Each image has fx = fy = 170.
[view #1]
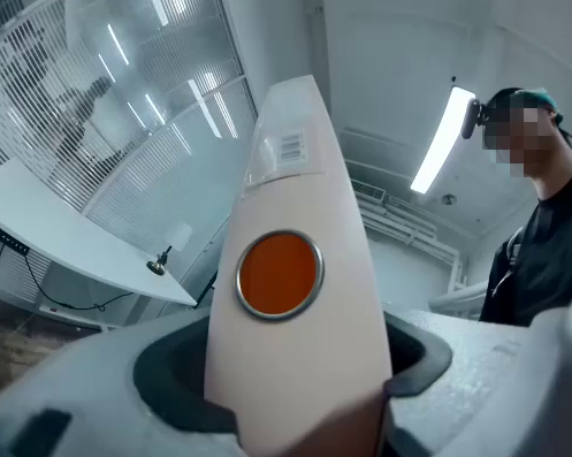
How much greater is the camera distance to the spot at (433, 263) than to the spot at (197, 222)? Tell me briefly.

It's 0.84 meters farther away.

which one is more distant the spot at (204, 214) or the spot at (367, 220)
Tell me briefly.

My answer is the spot at (367, 220).

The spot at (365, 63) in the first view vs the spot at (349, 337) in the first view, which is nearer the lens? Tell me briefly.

I'd say the spot at (349, 337) in the first view.

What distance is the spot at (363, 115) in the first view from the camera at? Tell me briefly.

Approximately 1.76 meters.

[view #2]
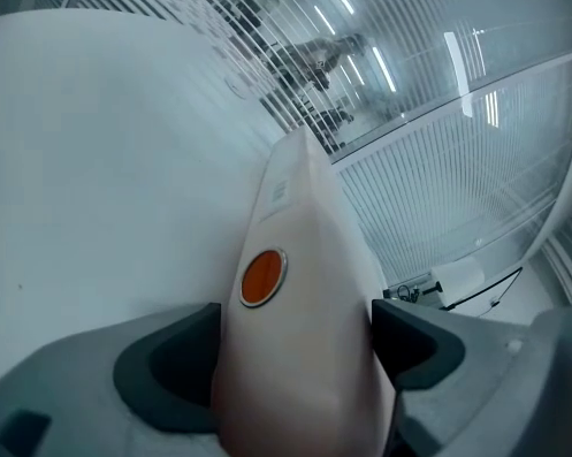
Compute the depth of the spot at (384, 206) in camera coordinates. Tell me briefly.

Roughly 0.61 meters from the viewpoint.

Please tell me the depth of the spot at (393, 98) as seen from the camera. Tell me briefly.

It's 0.35 meters away.

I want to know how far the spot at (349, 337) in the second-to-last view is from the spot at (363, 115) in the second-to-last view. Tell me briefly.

Estimated: 2.40 meters.

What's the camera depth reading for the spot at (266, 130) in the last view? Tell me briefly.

Maybe 0.33 meters.

